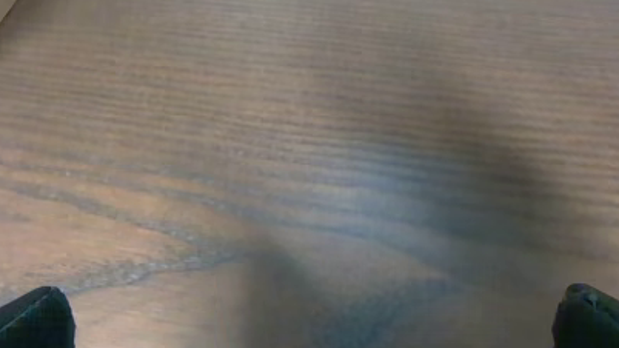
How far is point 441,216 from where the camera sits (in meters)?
0.20

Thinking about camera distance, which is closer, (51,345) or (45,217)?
(51,345)

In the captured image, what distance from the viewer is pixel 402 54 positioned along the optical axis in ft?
0.78

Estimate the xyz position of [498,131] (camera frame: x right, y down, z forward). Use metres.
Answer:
(0.083, -0.019, 0.218)

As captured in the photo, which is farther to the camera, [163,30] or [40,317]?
[163,30]

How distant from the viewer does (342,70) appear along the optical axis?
0.763ft

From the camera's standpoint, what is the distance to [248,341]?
0.589ft

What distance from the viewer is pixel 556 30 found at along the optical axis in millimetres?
245

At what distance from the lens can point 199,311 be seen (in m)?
0.18

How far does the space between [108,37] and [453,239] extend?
0.18 meters

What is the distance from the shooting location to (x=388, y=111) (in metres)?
0.22

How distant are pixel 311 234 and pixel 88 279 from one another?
85 millimetres

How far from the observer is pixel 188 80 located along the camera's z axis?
22.9 centimetres

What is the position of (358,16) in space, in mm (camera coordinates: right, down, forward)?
(25, -80, 248)

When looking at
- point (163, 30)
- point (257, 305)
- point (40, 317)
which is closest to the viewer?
point (40, 317)

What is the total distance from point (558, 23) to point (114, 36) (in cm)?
22.1

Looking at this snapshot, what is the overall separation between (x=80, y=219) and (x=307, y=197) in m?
0.09

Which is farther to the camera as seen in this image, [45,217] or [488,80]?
[488,80]

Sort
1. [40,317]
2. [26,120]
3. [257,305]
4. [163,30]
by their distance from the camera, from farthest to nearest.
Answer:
[163,30] > [26,120] > [257,305] > [40,317]

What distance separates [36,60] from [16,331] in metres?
0.19

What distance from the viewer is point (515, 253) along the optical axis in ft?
0.64

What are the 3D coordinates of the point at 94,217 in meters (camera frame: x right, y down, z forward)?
(-0.085, 0.017, 0.199)

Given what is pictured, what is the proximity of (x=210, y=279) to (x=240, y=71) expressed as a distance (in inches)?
3.82
